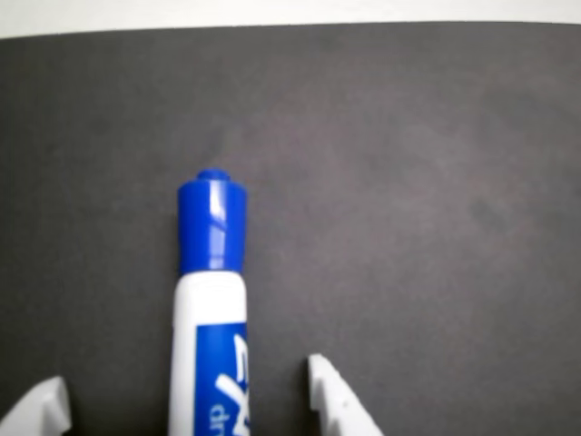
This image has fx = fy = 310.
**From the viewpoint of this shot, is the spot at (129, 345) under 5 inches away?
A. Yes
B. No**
A.

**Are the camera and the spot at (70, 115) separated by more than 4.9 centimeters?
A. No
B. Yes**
B.

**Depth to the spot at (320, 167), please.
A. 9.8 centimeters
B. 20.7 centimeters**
A.

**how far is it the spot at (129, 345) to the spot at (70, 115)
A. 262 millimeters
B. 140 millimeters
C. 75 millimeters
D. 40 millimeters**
C.

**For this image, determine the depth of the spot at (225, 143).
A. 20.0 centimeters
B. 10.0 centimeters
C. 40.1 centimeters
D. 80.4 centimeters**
B.

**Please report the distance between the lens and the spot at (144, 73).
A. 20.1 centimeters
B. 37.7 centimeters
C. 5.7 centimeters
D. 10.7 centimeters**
D.

